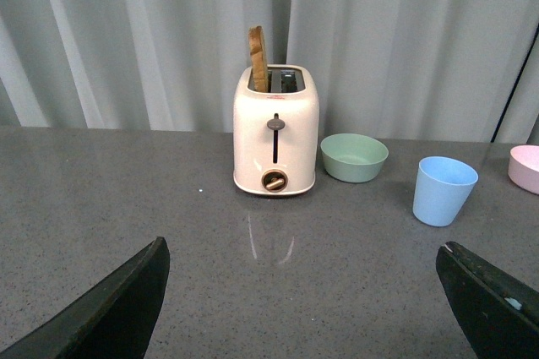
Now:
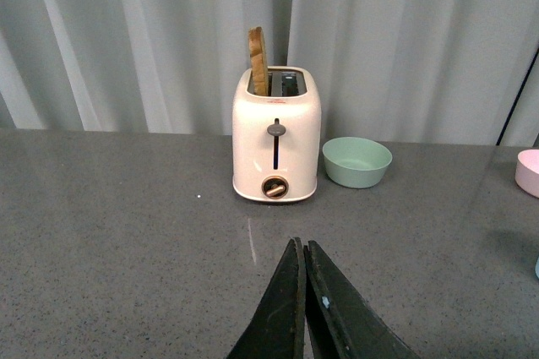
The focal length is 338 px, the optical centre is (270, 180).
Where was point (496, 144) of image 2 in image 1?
[491, 141]
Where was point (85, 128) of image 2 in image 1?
[89, 126]
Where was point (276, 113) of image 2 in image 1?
[276, 108]
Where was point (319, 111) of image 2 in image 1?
[317, 108]
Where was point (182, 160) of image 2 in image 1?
[184, 156]
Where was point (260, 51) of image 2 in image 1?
[260, 49]
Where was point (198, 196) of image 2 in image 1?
[200, 190]
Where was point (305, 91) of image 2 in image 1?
[303, 88]
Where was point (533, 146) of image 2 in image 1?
[526, 142]
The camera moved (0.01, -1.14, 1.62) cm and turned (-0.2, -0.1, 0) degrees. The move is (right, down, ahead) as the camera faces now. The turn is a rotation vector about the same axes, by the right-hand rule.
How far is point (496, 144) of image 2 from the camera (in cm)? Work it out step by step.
In image 1: (491, 141)
Lens distortion: small
With the camera's turn undone = (491, 141) rotated by (0.2, 0.1, 0) degrees = (492, 140)
Shift in x = 492 - 496 = -4 px, too small to triangulate
Depth by eye ≈ 75.1 cm
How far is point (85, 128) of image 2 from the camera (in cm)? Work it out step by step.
In image 1: (89, 126)
Lens distortion: small
With the camera's turn undone = (89, 126) rotated by (0.2, 0.1, 0) degrees = (90, 125)
Shift in x = 90 - 85 = 5 px, too small to triangulate
Depth by eye ≈ 76.9 cm
